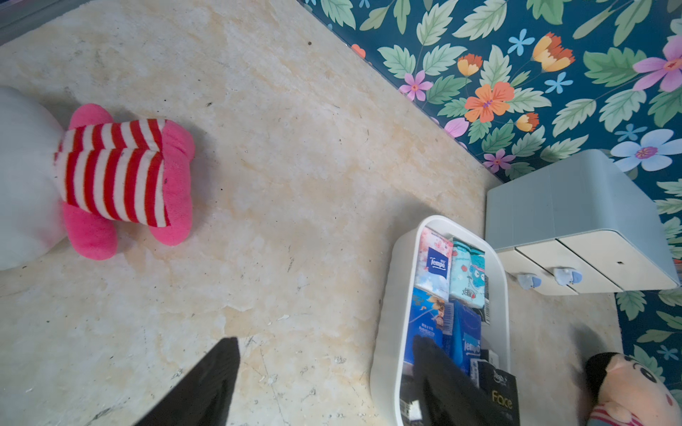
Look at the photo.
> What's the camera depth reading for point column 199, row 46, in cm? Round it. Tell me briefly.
It's about 32 centimetres away.
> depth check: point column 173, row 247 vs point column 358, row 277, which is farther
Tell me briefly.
Point column 358, row 277, by depth.
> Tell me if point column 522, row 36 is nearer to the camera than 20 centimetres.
No.
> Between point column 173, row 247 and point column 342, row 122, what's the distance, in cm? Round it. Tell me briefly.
roughly 28 centimetres
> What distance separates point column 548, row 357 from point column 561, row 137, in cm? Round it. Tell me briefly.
The distance is about 38 centimetres.
